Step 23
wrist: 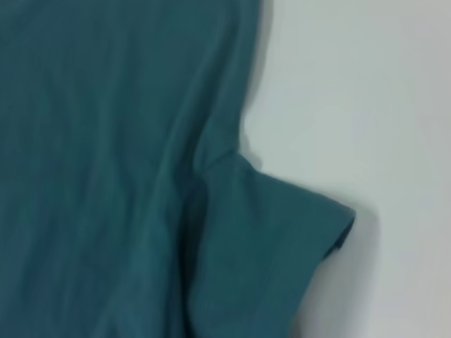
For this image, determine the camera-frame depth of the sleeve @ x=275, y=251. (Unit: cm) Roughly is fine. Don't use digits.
Thirty centimetres.
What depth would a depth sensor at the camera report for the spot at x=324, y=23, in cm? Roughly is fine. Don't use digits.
Thirty-six centimetres.
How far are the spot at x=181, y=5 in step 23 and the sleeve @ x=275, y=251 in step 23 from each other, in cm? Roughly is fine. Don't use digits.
Eighteen centimetres.
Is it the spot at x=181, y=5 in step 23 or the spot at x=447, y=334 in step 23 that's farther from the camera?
The spot at x=181, y=5 in step 23.
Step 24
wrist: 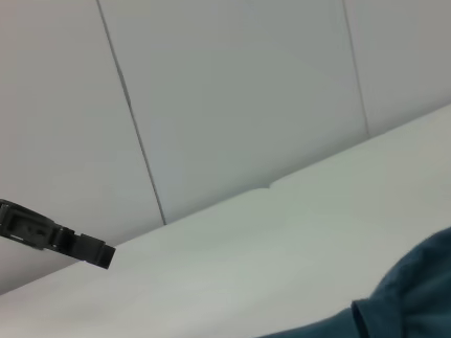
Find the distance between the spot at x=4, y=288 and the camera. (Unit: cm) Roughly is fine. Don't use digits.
Eighty-three centimetres.
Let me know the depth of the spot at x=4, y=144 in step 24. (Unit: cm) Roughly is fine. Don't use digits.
Eighty-one centimetres.
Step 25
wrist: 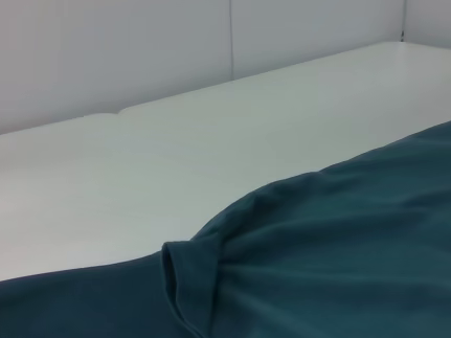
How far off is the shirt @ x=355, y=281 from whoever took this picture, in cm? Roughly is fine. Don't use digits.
Forty-four centimetres.
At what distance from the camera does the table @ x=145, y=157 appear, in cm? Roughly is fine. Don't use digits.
Seventy-one centimetres.
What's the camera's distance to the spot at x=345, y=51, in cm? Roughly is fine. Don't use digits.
One hundred fifteen centimetres.
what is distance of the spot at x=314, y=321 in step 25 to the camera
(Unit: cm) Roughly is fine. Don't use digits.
Forty centimetres.
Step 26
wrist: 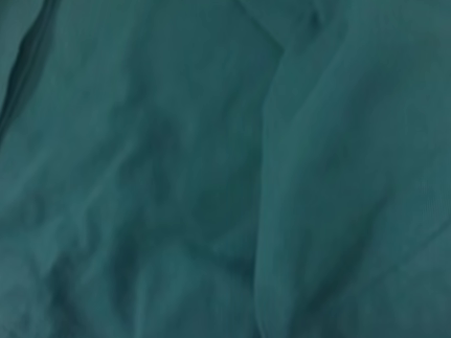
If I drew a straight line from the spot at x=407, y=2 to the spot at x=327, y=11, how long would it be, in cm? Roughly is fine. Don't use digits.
Three centimetres.
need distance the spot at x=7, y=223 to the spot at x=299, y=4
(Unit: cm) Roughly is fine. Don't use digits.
Sixteen centimetres.
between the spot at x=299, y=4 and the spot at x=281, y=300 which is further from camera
The spot at x=299, y=4.
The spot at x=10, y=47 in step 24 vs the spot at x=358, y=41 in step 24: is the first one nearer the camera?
Yes.
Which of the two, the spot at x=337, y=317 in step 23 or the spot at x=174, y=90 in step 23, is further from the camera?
The spot at x=174, y=90 in step 23.
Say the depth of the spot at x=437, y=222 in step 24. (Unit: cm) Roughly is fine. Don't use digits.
Sixty-eight centimetres.
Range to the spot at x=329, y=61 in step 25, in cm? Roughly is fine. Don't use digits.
One hundred nine centimetres.
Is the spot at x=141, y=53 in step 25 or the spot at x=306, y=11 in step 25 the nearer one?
The spot at x=141, y=53 in step 25.
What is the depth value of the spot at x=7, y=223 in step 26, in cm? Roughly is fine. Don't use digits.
Twenty-seven centimetres.
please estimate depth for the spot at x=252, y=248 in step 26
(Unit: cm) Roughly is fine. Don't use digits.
Twenty-four centimetres.
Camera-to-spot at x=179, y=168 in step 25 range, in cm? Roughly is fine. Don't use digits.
Sixty-seven centimetres.
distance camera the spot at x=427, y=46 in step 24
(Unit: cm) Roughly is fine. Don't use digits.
One hundred ten centimetres.
